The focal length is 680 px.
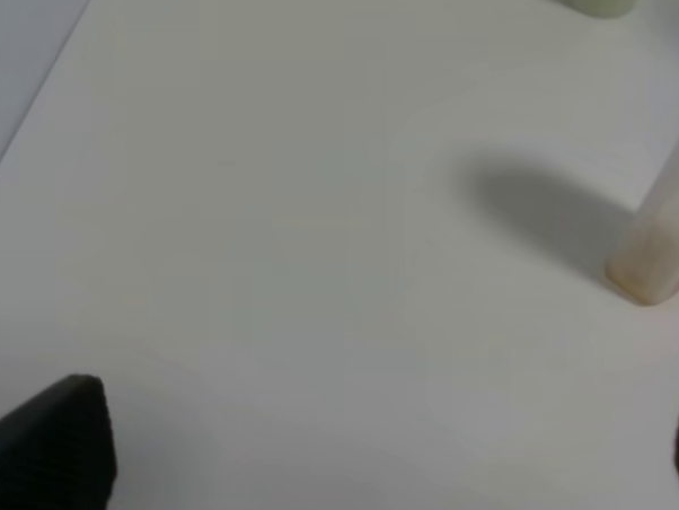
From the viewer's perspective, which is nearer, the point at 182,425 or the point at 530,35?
the point at 182,425

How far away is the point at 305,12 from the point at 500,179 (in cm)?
22.1

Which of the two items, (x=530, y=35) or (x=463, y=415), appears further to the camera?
(x=530, y=35)

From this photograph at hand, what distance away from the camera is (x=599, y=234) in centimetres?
40.1

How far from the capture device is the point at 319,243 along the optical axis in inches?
15.49

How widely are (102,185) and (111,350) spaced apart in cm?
12.1

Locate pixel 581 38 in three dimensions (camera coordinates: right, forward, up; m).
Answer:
(0.184, 0.526, 0.164)

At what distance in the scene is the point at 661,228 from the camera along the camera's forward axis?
13.19 inches

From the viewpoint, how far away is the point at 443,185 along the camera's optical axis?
0.425 metres

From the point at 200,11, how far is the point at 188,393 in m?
0.332

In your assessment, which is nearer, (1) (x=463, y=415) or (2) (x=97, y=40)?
(1) (x=463, y=415)

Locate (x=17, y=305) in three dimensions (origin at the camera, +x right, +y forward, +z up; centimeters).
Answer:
(-16.8, 36.3, -2.6)

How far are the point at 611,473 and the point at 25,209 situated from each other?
345mm

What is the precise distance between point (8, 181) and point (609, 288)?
0.357 meters

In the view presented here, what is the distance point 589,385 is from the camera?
0.337 metres

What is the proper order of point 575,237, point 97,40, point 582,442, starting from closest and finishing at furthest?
point 582,442
point 575,237
point 97,40

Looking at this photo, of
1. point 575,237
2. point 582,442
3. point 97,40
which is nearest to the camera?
point 582,442

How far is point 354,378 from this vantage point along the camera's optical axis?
33.7cm

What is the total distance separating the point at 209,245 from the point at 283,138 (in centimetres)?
10.0

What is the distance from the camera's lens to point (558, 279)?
37.9 cm

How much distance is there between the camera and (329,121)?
1.518ft

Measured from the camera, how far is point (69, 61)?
1.628ft

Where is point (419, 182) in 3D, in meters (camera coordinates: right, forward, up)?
(0.050, 0.427, 0.045)
